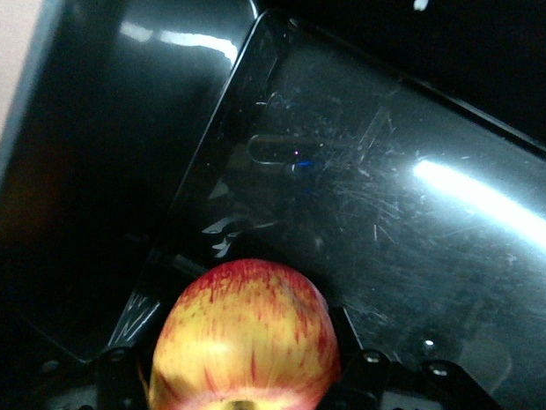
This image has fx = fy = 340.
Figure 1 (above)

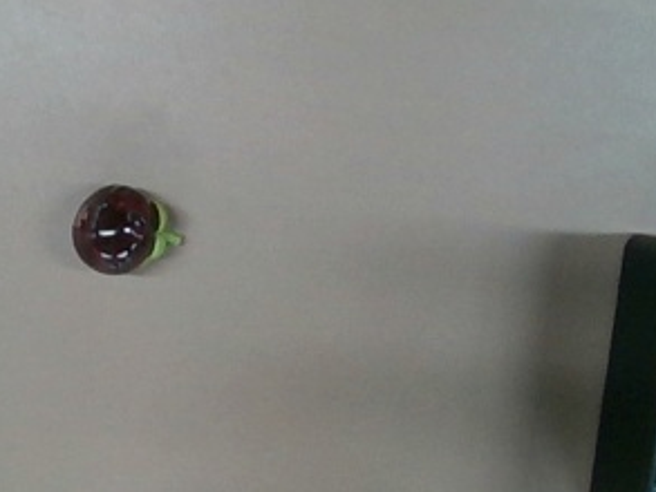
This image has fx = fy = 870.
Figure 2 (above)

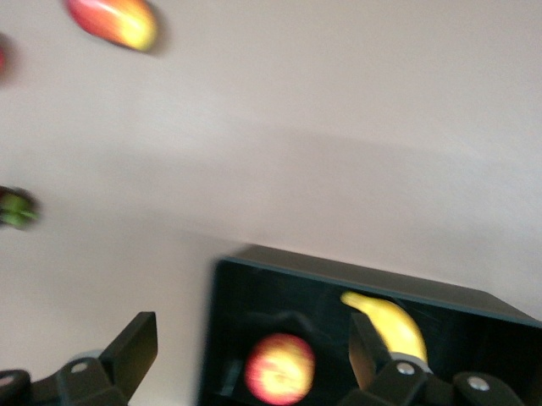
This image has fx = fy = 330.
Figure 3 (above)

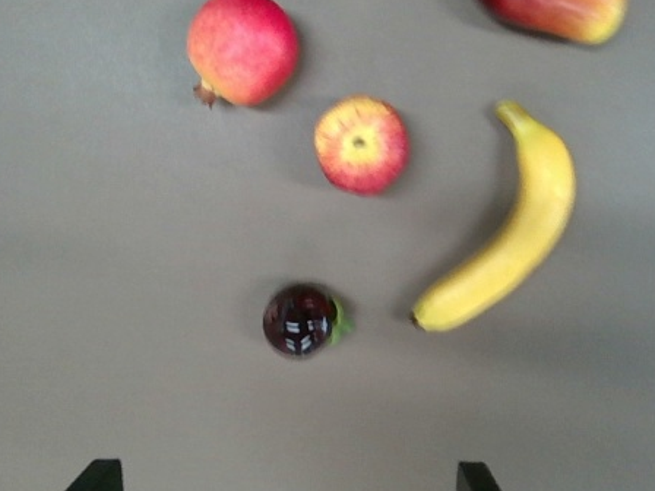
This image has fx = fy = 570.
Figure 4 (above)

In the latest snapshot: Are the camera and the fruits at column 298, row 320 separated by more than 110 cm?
No
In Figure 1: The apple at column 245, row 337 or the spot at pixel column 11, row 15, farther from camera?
The spot at pixel column 11, row 15
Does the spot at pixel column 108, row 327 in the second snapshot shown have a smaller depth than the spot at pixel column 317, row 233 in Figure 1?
No
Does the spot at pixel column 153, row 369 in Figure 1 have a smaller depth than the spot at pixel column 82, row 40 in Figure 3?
Yes
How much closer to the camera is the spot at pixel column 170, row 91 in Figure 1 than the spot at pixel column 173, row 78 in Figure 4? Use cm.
34.3 cm
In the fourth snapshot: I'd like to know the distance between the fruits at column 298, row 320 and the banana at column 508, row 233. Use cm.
17.8 cm
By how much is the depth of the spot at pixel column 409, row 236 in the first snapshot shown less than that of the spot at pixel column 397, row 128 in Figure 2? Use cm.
46.1 cm
